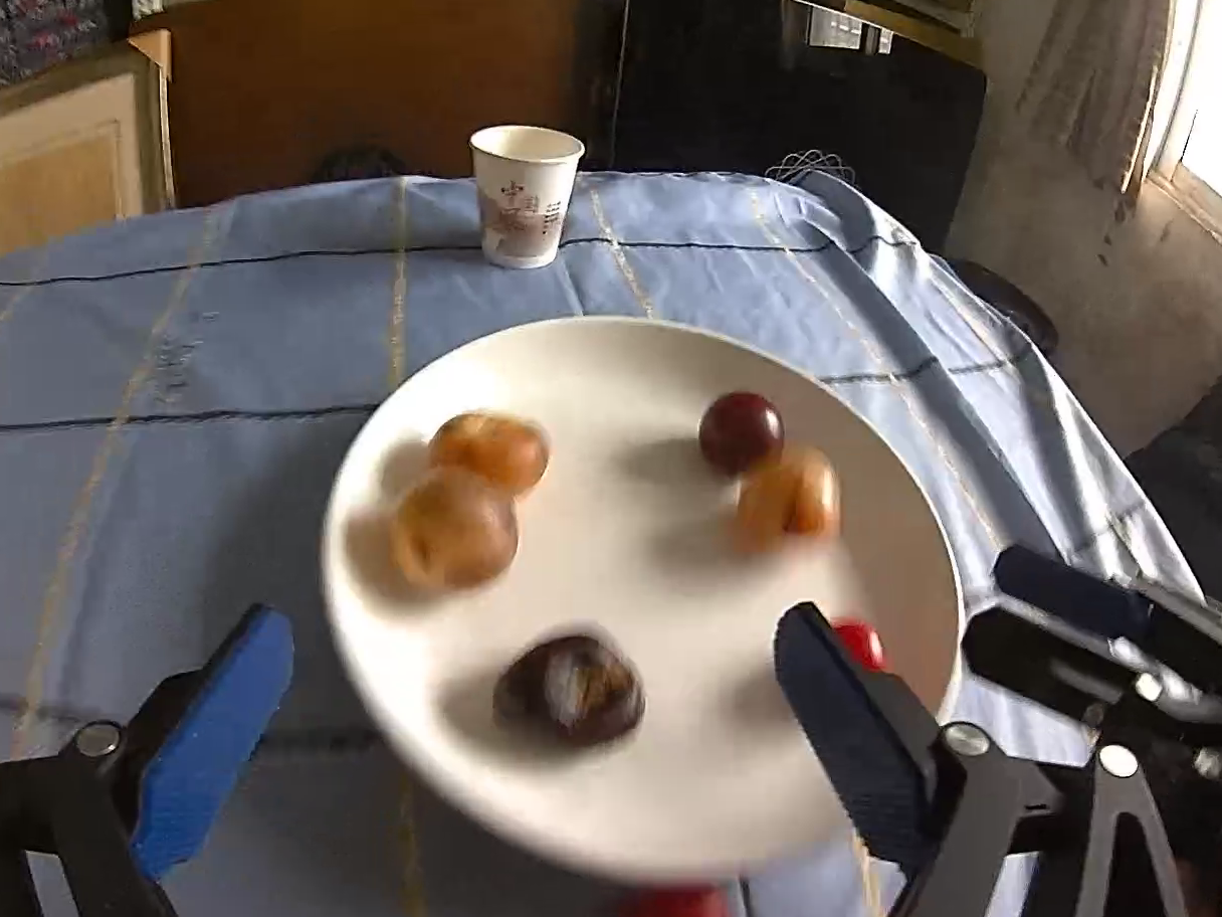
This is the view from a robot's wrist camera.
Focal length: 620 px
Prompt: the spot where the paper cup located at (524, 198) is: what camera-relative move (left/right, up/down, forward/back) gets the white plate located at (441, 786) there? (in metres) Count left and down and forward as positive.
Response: (-0.020, -0.249, +0.220)

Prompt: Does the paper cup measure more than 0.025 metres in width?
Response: yes

